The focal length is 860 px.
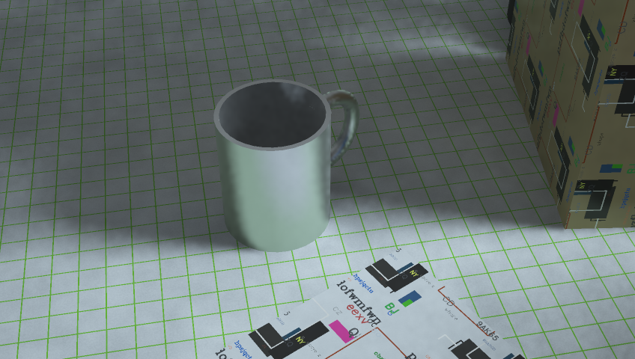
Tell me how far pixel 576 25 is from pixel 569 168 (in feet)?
0.286

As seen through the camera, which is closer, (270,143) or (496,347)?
(496,347)

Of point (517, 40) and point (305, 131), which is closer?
point (305, 131)

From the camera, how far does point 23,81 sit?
0.661m

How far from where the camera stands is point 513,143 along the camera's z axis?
60.3 cm

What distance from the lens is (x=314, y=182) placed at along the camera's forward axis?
1.643ft

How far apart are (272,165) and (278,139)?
73 mm

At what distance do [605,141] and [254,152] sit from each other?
0.201 metres

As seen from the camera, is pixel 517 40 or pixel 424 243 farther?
pixel 517 40

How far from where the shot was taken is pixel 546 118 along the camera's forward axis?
1.880 feet

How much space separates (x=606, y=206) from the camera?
1.730ft

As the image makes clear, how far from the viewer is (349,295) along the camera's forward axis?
500mm

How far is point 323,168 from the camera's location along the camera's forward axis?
503mm

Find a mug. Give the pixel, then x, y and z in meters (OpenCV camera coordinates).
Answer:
(281, 179), at (-0.021, 0.000, 0.486)

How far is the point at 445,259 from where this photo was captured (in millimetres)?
521

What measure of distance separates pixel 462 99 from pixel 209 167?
0.649 ft

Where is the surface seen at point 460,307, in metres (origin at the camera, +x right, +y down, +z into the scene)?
(0.082, 0.074, 0.494)

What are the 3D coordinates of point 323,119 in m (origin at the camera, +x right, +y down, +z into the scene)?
(0.003, -0.036, 0.512)
